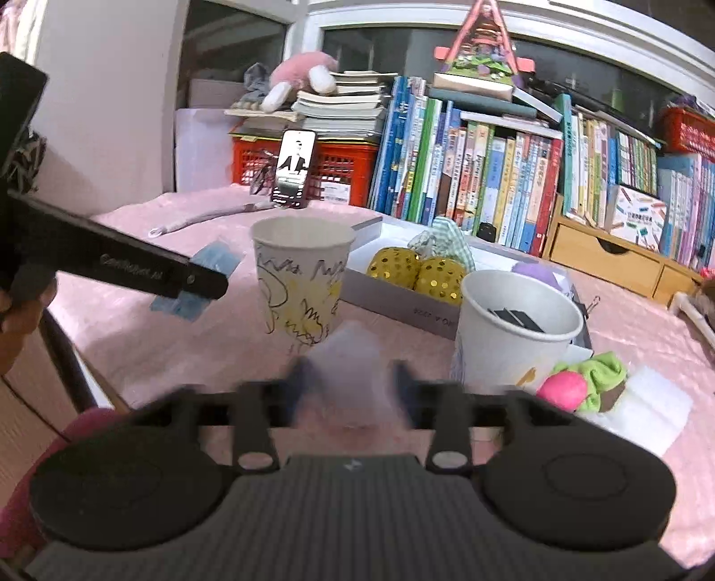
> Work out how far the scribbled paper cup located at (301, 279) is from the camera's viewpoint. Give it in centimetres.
21.0 cm.
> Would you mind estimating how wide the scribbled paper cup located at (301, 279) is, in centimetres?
I'd estimate 6.0 cm.
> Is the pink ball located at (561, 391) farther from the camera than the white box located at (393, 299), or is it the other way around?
The white box, it's more distant.
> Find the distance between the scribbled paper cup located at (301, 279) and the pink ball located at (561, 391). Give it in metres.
It comes to 0.181 m.
